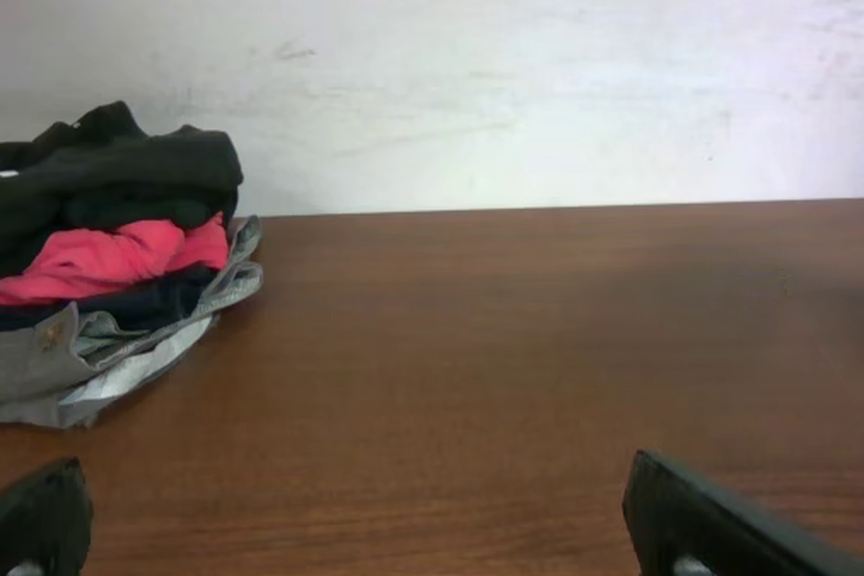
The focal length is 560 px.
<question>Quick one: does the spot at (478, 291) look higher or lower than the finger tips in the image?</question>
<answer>In the image, the spot at (478, 291) appears higher than the finger tips.</answer>
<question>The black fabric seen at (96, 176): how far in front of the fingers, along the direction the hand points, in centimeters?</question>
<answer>29.3 cm.</answer>
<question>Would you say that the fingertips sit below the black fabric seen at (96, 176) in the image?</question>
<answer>Yes.</answer>
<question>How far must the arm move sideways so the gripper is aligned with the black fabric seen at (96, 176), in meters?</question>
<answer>Something like 0.178 m left.</answer>
